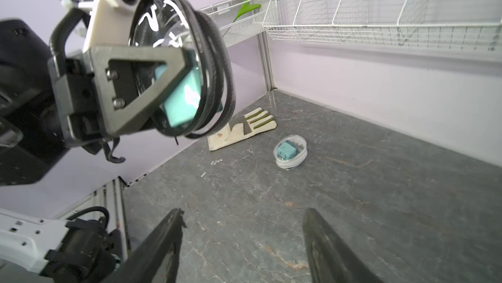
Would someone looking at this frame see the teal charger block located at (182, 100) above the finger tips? yes
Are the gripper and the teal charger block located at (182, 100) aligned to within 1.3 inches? no
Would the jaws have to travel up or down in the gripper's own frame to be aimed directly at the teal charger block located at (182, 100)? up
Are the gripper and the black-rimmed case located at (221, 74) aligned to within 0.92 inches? no
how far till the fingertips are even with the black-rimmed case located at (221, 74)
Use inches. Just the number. 2.4
